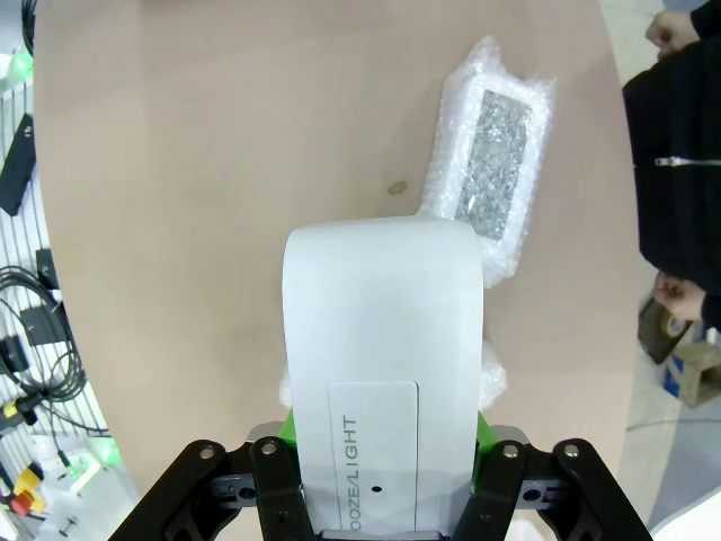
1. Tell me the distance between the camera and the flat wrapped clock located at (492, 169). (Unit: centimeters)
28.4
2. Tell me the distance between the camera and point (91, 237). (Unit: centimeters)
33.8
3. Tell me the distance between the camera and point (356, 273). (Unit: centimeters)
8.5
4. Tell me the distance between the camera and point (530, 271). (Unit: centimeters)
35.5
